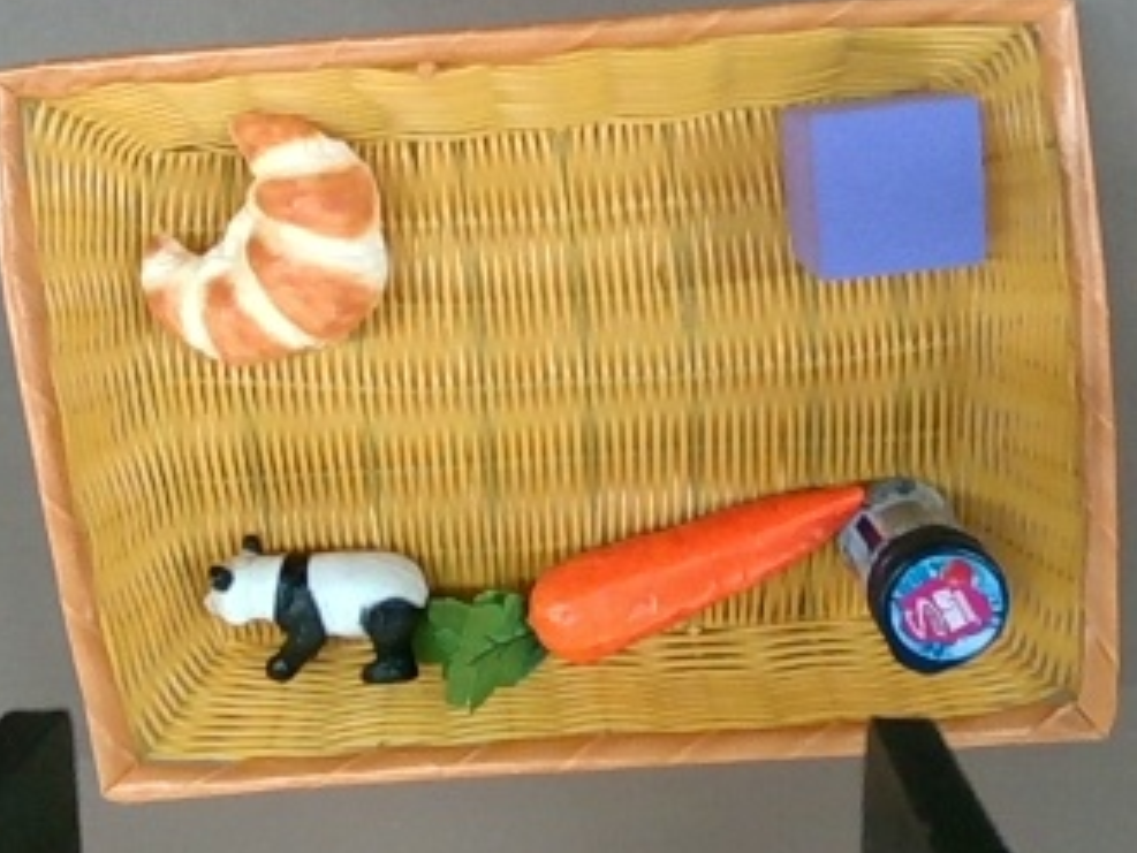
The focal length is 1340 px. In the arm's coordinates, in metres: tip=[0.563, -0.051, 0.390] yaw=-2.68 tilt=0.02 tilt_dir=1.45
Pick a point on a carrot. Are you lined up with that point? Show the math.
Carrot: pixel (616, 595)
Where the gripper would land: (541, 341)
Offset right in the picture ~ 0.029 m
Offset up in the picture ~ -0.099 m
Picture right, in the arm's axes = (cos(yaw), sin(yaw)) = (cos(-2.68), sin(-2.68)) = (-0.895, -0.445)
Picture up, in the arm's axes = (-sin(yaw), cos(yaw)) = (0.445, -0.895)
Move = offset right * picture right + offset up * picture up = 0.029 * (-0.895, -0.445) + (-0.099) * (0.445, -0.895) = (-0.070, 0.076) m
Target = tip + move = (0.563, -0.051) + (-0.070, 0.076) = (0.493, 0.025) m
Distance to move = sqrt((-0.070)**2 + 0.076**2) = 0.103 m
Lined up (within 0.02 m)? 0.103 >= 0.02, so no
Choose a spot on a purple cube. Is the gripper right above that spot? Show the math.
Purple cube: pixel (882, 181)
Where the gripper would land: (541, 341)
Offset right in the picture ~ 0.124 m
Offset up in the picture ~ 0.066 m
Picture right, in the arm's axes = (cos(yaw), sin(yaw)) = (cos(-2.68), sin(-2.68)) = (-0.895, -0.445)
Picture up, in the arm's axes = (-sin(yaw), cos(yaw)) = (0.445, -0.895)
Move = offset right * picture right + offset up * picture up = 0.124 * (-0.895, -0.445) + 0.066 * (0.445, -0.895) = (-0.082, -0.114) m
Target = tip + move = (0.563, -0.051) + (-0.082, -0.114) = (0.481, -0.165) m
Distance to move = sqrt((-0.082)**2 + (-0.114)**2) = 0.140 m
Lined up (within 0.02 m)? 0.140 >= 0.02, so no
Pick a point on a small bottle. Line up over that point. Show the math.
Small bottle: pixel (938, 595)
Where the gripper would land: (541, 341)
Offset right in the picture ~ 0.142 m
Offset up in the picture ~ -0.082 m
Picture right, in the arm's axes = (cos(yaw), sin(yaw)) = (cos(-2.68), sin(-2.68)) = (-0.895, -0.445)
Picture up, in the arm's axes = (-sin(yaw), cos(yaw)) = (0.445, -0.895)
Move = offset right * picture right + offset up * picture up = 0.142 * (-0.895, -0.445) + (-0.082) * (0.445, -0.895) = (-0.164, 0.010) m
Target = tip + move = (0.563, -0.051) + (-0.164, 0.010) = (0.399, -0.041) m
Distance to move = sqrt((-0.164)**2 + 0.010**2) = 0.164 m
Lined up before the move (within 0.02 m)? 0.164 >= 0.02, so no
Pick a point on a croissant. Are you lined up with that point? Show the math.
Croissant: pixel (292, 278)
Where the gripper would land: (541, 341)
Offset right in the picture ~ -0.091 m
Offset up in the picture ~ 0.032 m
Picture right, in the arm's axes = (cos(yaw), sin(yaw)) = (cos(-2.68), sin(-2.68)) = (-0.895, -0.445)
Picture up, in the arm's axes = (-sin(yaw), cos(yaw)) = (0.445, -0.895)
Move = offset right * picture right + offset up * picture up = -0.091 * (-0.895, -0.445) + 0.032 * (0.445, -0.895) = (0.096, 0.012) m
Target = tip + move = (0.563, -0.051) + (0.096, 0.012) = (0.659, -0.039) m
Distance to move = sqrt(0.096**2 + 0.012**2) = 0.097 m
Lined up (within 0.02 m)? 0.097 >= 0.02, so no
